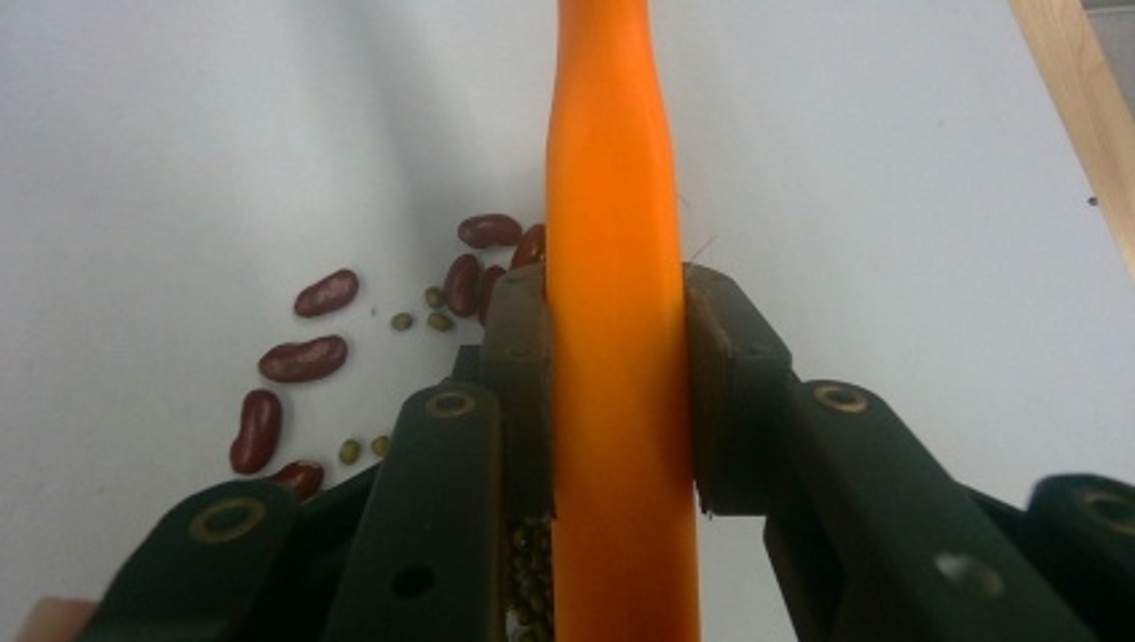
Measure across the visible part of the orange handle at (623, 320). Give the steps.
Actual size ~ 1.8 cm
Edge pixels: (556, 323), (681, 318)
Apparent size = sqrt((681 - 556)**2 + (323 - 318)**2) = 125 px
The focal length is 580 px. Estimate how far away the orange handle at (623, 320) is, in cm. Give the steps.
Depth = focal length * actual size / apparent size = 580 * 1.8 / 125 = 8.4 cm
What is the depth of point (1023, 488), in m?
0.198
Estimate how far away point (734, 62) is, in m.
0.191
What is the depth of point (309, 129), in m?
0.140
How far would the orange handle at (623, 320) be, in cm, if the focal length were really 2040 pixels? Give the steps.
Depth = focal length * actual size / apparent size = 2040 * 1.8 / 125 = 29.4 cm
